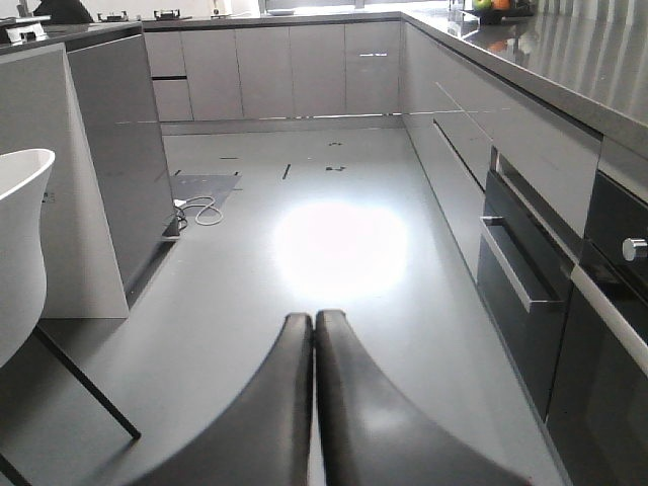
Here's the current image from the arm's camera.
For this image, determine the depth of the spot at pixel column 342, row 266.
About 178 cm

Give me the direct distance from the spot at pixel column 592, row 262 to the spot at pixel column 415, row 47.
About 219 cm

So how much further back is the spot at pixel column 415, row 47 than the spot at pixel column 483, row 344, then?
About 135 cm

Which of the spot at pixel column 218, row 217 and the spot at pixel column 402, row 340 is at the greater distance from the camera?
The spot at pixel column 218, row 217

Would the spot at pixel column 376, row 216 be more than 510 cm from the camera in this shot?
No

Depth of the spot at pixel column 592, row 262 from the viewer?
About 75 cm

Give an estimate of the distance between the spot at pixel column 483, row 344 and the spot at pixel column 376, row 216.
About 89 cm

How far is it from the spot at pixel column 342, row 266 over to the spot at pixel column 402, row 340?
About 45 cm

